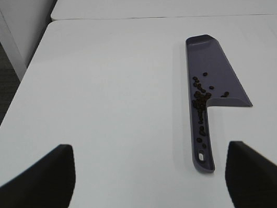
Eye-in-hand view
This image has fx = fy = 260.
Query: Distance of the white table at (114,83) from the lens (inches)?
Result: approximately 20.2 inches
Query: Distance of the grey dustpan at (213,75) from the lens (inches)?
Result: approximately 20.3 inches
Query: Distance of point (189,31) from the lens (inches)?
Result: approximately 24.2 inches
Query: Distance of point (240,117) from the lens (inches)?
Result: approximately 17.6 inches
